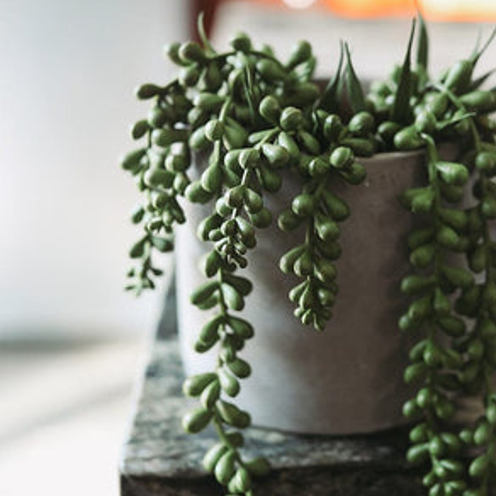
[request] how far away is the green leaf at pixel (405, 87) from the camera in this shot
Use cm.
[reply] 68.9 cm.
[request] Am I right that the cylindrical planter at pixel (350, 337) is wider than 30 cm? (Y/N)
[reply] N.
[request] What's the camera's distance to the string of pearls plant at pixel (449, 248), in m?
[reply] 0.655 m.
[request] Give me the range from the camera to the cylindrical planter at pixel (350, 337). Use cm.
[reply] 68.0 cm.
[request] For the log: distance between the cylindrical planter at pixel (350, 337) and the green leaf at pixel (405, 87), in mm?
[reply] 108 mm.
